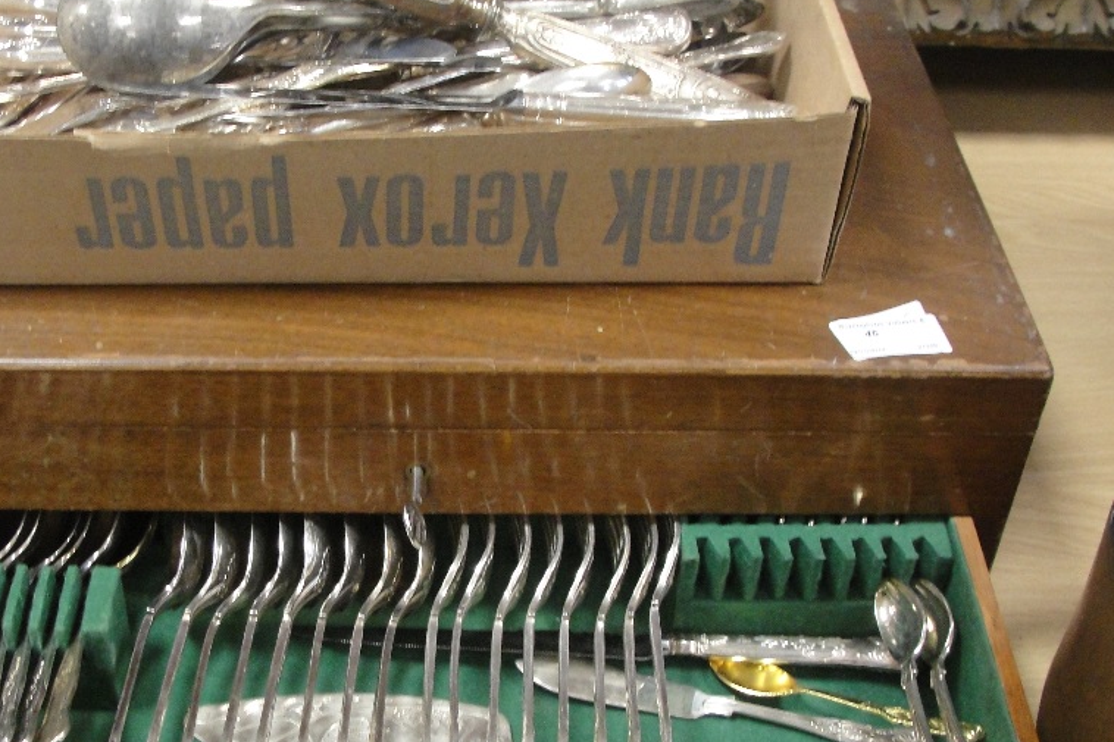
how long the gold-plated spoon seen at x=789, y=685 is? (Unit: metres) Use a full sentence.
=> The true length of the gold-plated spoon seen at x=789, y=685, not its pixel size, is 0.108 metres.
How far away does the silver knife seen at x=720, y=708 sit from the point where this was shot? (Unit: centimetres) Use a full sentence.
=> The distance from the camera to the silver knife seen at x=720, y=708 is 87.0 centimetres.
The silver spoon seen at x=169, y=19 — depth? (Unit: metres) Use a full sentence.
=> The depth of the silver spoon seen at x=169, y=19 is 0.843 metres.
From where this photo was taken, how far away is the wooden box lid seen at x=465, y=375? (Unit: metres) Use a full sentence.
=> Looking through the camera, the wooden box lid seen at x=465, y=375 is about 0.822 metres away.
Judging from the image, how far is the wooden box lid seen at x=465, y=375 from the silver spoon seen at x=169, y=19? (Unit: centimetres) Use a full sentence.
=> The direct distance between the wooden box lid seen at x=465, y=375 and the silver spoon seen at x=169, y=19 works out to 17.0 centimetres.
